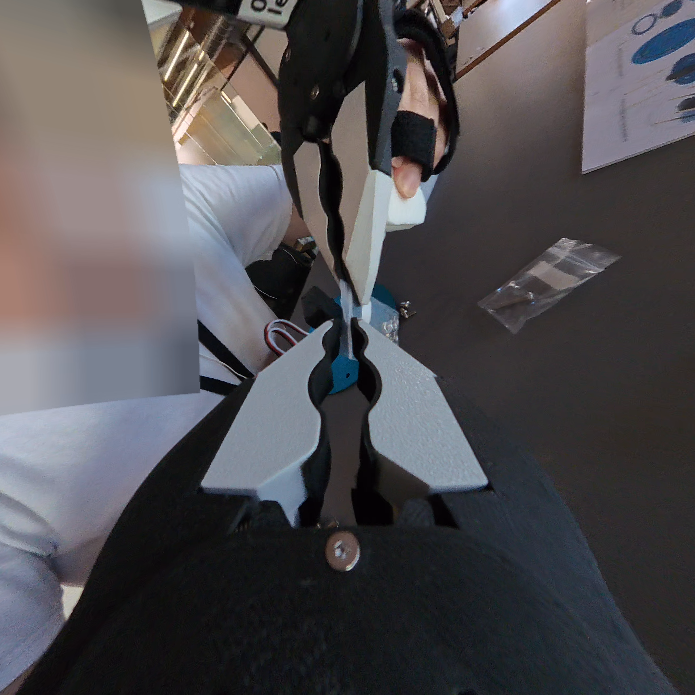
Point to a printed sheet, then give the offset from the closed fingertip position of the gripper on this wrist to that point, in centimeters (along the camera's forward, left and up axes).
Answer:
[639,86], offset (6.3, -21.8, 18.1)

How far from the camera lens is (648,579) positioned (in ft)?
0.310

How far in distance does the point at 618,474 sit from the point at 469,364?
3.24 inches

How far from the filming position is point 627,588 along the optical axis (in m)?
0.096

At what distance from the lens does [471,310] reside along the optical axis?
0.201 metres

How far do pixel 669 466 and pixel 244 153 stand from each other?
14.059 ft

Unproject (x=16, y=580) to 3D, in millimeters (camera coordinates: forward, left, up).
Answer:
(193, 219, -155)

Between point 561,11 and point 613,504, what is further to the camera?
point 561,11

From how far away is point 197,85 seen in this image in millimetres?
3332

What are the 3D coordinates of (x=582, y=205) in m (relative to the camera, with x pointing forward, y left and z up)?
(0.191, -0.154, 0.093)

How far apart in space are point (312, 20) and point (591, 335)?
0.216m

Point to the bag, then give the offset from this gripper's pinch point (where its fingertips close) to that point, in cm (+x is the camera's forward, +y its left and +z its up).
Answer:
[348, 306], offset (0.8, -0.2, 0.9)

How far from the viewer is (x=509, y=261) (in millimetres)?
203

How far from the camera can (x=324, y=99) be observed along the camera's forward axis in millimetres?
155

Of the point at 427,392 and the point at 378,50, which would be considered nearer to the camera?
the point at 427,392

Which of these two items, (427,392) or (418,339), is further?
(418,339)

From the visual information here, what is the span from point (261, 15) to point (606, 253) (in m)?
0.225

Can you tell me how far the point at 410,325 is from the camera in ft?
0.759

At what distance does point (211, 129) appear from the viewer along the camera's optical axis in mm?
3266
